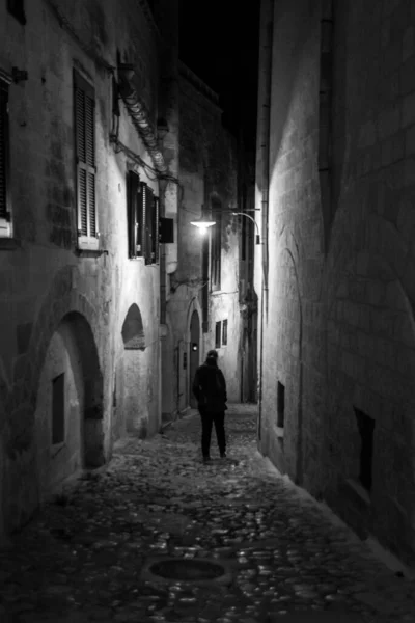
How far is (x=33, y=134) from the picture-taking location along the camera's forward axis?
671 centimetres

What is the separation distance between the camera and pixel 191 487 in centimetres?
916

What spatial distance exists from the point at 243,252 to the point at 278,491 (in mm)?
16790

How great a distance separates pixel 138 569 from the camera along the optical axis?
561cm

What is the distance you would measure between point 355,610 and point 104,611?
1.56 metres

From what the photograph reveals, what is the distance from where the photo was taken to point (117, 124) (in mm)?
10516

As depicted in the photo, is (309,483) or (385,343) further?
(309,483)

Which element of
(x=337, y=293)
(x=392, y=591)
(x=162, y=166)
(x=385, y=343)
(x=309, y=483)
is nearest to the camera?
(x=392, y=591)

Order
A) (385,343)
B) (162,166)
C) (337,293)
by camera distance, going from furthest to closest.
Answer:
(162,166), (337,293), (385,343)

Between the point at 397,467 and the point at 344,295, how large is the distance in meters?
2.10

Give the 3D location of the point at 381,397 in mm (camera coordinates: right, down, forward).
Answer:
(1378, 679, 5902)

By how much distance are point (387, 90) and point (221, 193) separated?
1629 centimetres

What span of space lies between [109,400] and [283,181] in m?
4.05

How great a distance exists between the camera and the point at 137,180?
40.2 feet

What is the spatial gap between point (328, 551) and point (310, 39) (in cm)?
594

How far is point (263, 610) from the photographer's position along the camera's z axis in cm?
475

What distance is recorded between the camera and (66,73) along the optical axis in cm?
794

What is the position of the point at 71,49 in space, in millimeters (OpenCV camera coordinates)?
(-1484, -2849, 8094)

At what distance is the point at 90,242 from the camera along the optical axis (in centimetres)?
887

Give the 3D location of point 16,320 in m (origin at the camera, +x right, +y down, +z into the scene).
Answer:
(-1.59, 0.07, 6.20)

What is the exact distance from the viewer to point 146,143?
44.1 ft

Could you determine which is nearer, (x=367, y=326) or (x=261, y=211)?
(x=367, y=326)

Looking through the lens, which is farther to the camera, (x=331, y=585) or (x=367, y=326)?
(x=367, y=326)
